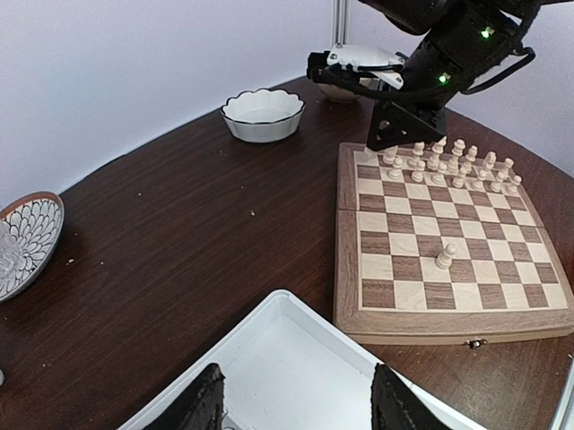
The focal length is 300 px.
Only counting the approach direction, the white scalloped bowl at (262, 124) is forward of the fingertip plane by 391 mm.
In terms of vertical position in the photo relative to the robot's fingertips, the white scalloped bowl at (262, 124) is further up.
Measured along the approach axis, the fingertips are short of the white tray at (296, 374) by 97 mm.
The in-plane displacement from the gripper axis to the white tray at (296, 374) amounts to 1 mm left and 124 mm down.
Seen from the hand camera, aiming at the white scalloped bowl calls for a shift up.
